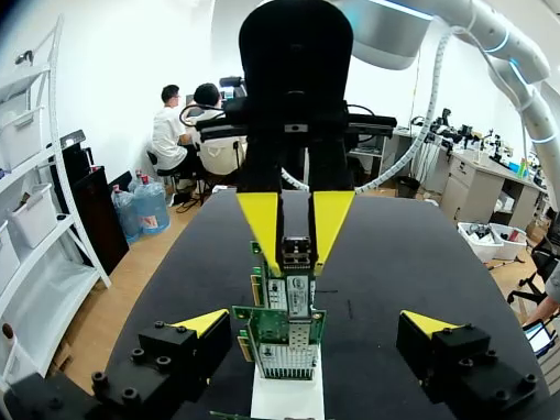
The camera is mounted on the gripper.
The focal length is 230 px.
What's the as-the-crow-flies distance from the spot at [332, 106] to the spot at [175, 208] in cm? No need to be exact.
Answer: around 236 centimetres
Measured from the camera, is the spot at [470, 290] farther than the spot at [456, 322]?
Answer: yes
quick q: the spot at [332, 106] under 30 centimetres from the cam?
Answer: yes
Depth estimate for the spot at [507, 295], please. Give it in cm. No need to be exact.
Answer: around 101 centimetres
Depth reading at the spot at [470, 178] in cm? No need to be exact.
Answer: around 137 centimetres
I want to know how far the spot at [472, 244] is from the camera. Give it in cm. No need to be exact.
Answer: around 130 centimetres
Find the depth of the spot at [175, 208]. Give it in cm. No need to be exact.
Answer: around 223 centimetres
Distance from the spot at [472, 244] to the spot at [456, 322] in cm? No need to be exact.
Answer: around 157 centimetres
